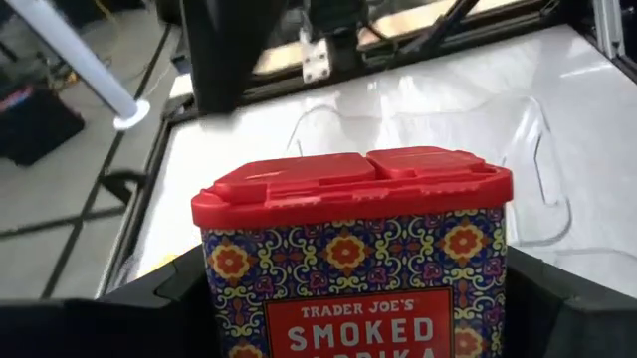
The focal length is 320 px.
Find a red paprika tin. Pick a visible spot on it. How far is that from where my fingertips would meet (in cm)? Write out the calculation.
Where the fingertips would meet: pixel (350, 238), depth ≈ 11.0 cm
Red paprika tin: pixel (354, 248), depth ≈ 6.1 cm
Ahead = object depth - fingertip depth = 6.1 - 11.0 = -4.9 cm
Right of the fingertips ≈ -0.4 cm
Down from the fingertips ≈ -0.6 cm
Distance = √(ahead² + right² + down²) = √((-4.9)² + (-0.4)² + (-0.6)²) = 5.0 cm
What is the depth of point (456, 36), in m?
0.55
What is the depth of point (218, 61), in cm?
10.6
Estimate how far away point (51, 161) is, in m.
2.37
